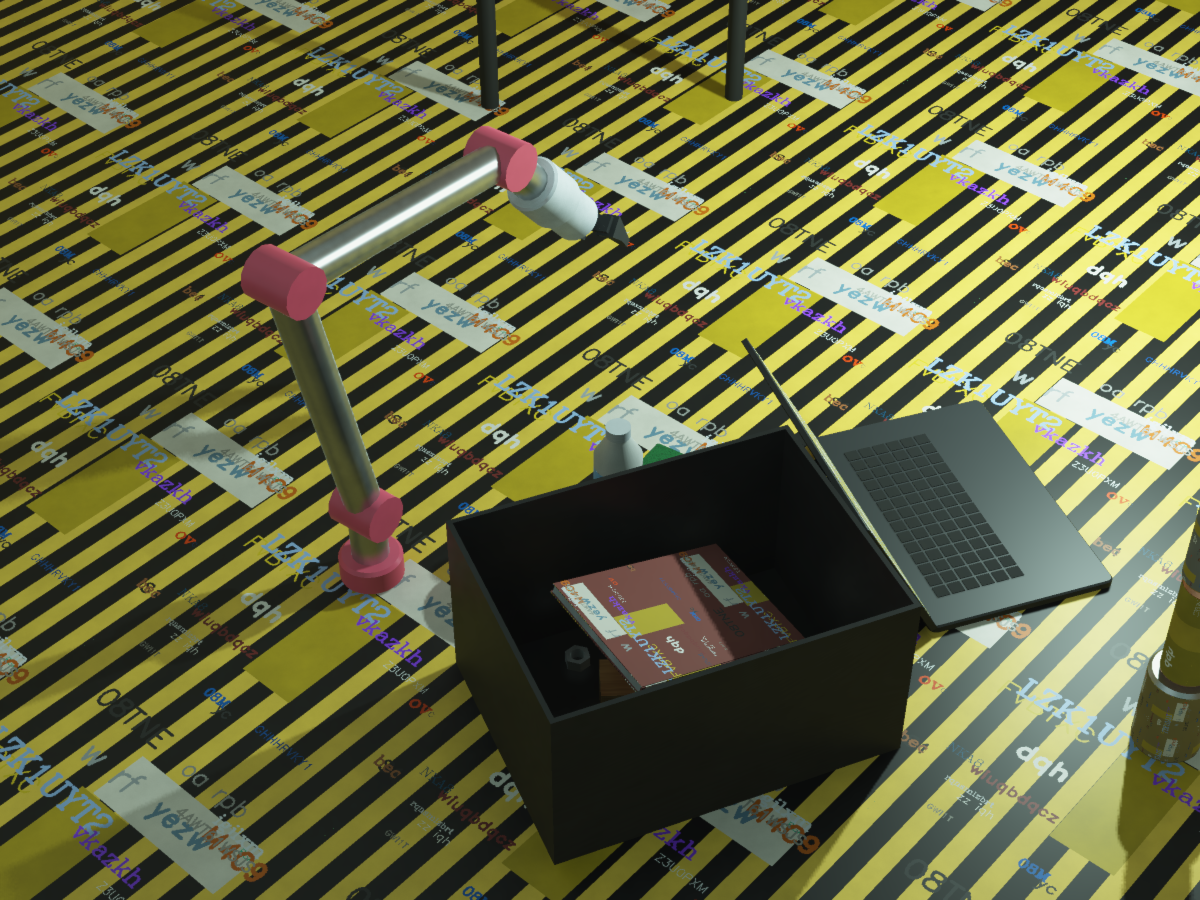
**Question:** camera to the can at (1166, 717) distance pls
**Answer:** About 2.09 metres.

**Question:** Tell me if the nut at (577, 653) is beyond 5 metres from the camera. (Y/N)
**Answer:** N.

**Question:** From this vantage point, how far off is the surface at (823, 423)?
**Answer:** About 2.55 metres.

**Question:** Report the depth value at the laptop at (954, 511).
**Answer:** About 2.41 metres.

